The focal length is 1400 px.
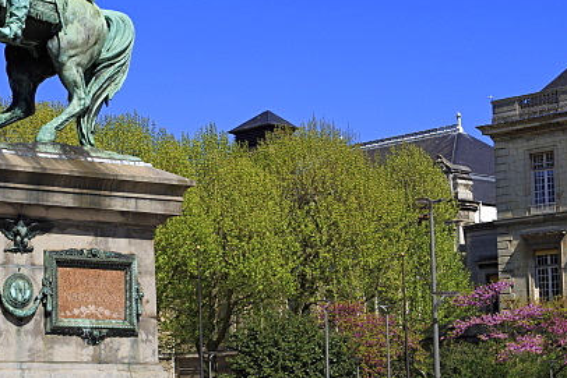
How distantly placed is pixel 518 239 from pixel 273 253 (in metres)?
17.1

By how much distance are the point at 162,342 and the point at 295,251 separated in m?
7.88

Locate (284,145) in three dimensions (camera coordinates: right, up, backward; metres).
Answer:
(0.02, 1.88, -61.12)

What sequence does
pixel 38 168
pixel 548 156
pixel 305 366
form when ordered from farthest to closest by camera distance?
1. pixel 548 156
2. pixel 305 366
3. pixel 38 168

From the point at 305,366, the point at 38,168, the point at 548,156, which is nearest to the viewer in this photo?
the point at 38,168

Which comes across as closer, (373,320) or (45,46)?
(45,46)

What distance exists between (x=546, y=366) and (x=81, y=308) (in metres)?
34.8

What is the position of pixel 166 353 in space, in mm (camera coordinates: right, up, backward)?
(-5050, -7126, -60754)

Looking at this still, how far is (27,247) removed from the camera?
17.6 meters

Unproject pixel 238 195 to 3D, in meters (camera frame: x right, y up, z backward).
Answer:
(-1.78, -0.27, -55.03)

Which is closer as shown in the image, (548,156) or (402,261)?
(402,261)

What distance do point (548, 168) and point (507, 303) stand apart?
672 cm

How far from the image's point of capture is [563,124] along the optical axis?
66163 millimetres

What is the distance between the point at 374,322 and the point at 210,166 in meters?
9.37

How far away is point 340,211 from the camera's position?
57.8m

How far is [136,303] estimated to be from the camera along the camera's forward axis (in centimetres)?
1843

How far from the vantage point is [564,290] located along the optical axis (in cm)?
6514

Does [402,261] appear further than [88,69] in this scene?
Yes

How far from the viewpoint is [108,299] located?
719 inches

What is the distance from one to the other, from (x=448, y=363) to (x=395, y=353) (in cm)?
495

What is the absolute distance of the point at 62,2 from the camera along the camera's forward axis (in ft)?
62.1

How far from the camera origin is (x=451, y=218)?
70401mm

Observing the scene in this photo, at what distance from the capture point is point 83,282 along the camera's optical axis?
18.1 meters
